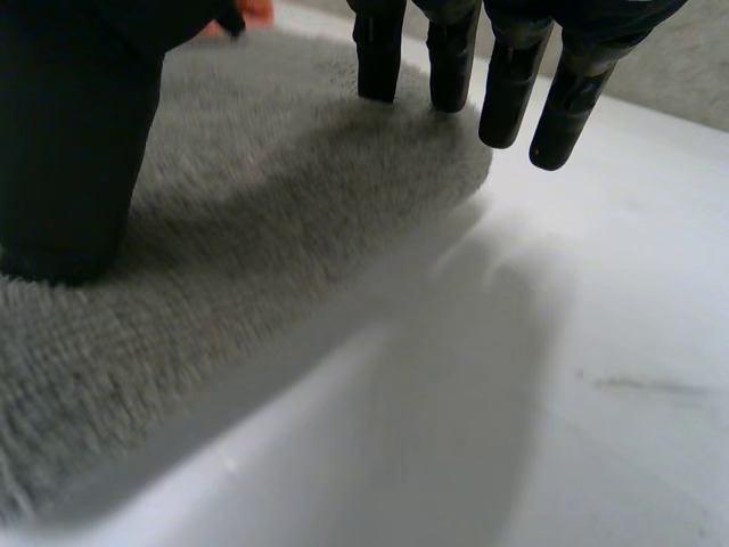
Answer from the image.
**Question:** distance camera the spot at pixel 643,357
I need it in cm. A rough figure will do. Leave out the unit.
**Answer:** 17

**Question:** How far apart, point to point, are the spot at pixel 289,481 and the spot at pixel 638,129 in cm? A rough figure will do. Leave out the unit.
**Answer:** 48

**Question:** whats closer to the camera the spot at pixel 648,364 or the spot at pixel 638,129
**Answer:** spot at pixel 648,364

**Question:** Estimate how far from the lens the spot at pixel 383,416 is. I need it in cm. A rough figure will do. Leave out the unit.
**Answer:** 13

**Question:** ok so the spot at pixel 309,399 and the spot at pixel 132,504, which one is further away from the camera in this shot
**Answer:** spot at pixel 309,399

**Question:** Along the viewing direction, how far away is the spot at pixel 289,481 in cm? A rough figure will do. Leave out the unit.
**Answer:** 11

